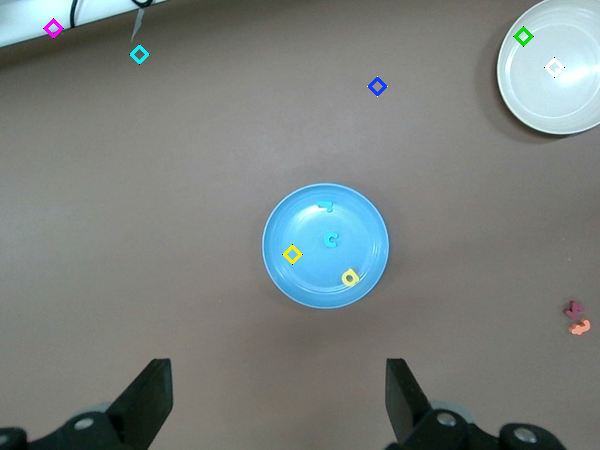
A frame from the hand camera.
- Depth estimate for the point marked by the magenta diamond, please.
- 540 mm
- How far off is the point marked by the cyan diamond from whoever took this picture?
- 583 mm
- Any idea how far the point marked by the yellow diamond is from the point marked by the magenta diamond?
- 495 mm
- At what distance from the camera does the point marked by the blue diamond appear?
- 568 mm
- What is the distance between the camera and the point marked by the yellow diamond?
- 588 mm
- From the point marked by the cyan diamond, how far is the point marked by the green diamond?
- 600 mm
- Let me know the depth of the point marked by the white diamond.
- 548 mm
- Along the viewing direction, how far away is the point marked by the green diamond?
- 545 mm
